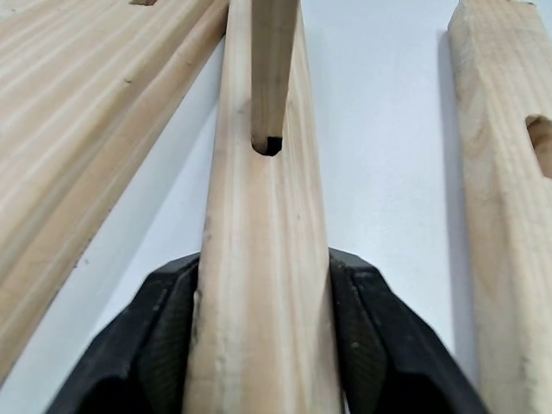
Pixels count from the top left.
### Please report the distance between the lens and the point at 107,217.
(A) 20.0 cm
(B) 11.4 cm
(B) 11.4 cm

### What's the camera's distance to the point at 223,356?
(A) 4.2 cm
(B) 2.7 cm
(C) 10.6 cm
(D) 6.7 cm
(D) 6.7 cm

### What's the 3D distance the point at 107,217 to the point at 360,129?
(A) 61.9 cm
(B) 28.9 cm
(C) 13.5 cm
(C) 13.5 cm

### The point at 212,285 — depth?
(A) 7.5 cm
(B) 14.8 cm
(A) 7.5 cm

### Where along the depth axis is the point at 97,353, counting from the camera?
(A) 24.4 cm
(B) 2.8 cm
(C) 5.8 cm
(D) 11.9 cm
(C) 5.8 cm

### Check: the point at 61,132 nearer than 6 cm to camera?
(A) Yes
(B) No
(B) No

